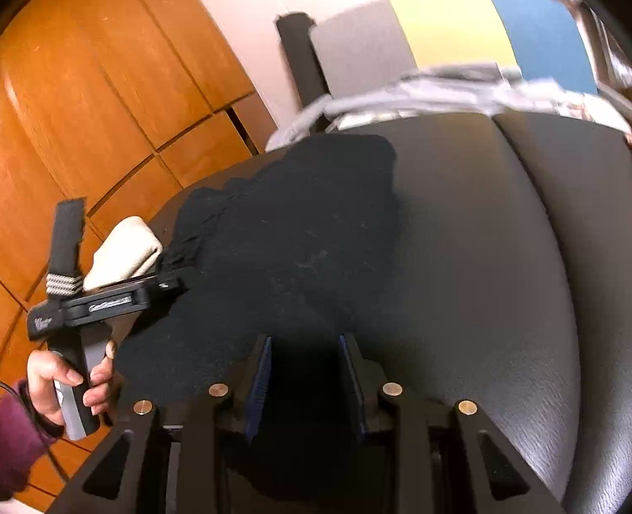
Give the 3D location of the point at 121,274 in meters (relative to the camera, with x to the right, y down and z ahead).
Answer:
(-0.320, 0.024, 0.334)

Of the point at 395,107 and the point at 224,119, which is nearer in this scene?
the point at 395,107

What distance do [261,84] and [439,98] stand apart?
1.123 meters

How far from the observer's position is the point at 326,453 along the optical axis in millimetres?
85

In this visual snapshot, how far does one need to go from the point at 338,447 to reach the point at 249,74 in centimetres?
165.2

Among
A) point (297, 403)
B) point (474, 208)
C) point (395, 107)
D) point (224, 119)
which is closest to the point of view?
point (297, 403)

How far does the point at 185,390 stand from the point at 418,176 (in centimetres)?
22.9

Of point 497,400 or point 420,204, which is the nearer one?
point 497,400

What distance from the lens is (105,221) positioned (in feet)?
2.223

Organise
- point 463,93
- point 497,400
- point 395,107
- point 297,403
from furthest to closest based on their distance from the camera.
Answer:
point 395,107, point 463,93, point 297,403, point 497,400

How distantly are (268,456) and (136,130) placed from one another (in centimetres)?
111.5

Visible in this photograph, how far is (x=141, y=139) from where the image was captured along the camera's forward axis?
765 millimetres

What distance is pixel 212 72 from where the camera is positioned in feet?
3.231

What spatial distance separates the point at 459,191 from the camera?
0.162 metres

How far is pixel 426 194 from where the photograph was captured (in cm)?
17.5

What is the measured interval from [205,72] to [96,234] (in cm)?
91.8

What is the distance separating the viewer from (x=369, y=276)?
14.2 cm

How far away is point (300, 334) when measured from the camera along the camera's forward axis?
0.125 metres

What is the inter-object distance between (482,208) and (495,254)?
0.136 ft

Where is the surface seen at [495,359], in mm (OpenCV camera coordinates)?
(75, 40, 80)

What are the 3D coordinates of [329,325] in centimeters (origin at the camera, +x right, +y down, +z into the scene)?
(0.7, 3.4, 12.6)

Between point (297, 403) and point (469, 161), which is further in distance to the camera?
point (469, 161)

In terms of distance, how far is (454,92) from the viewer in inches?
19.98
